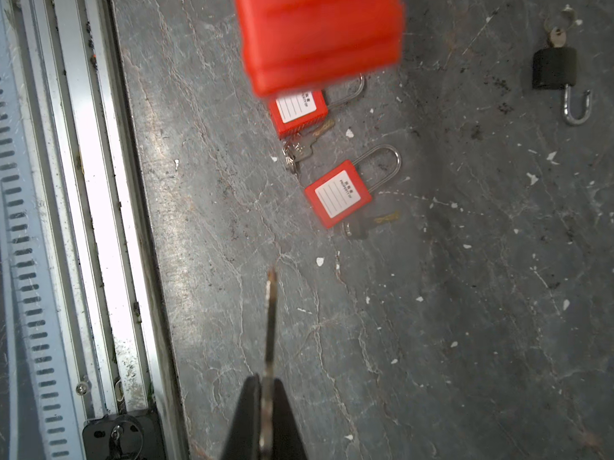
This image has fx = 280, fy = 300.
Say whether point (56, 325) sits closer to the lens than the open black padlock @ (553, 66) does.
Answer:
Yes.
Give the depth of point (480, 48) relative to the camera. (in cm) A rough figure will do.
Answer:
The camera is 28 centimeters from point (480, 48).
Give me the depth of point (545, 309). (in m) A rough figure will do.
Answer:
Depth: 0.30 meters.
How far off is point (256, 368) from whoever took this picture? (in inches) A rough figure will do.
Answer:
I'd say 10 inches.
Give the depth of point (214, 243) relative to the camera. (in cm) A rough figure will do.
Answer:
Looks like 26 centimeters.
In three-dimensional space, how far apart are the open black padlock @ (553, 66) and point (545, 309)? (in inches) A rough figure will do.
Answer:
Around 8 inches, point to point.
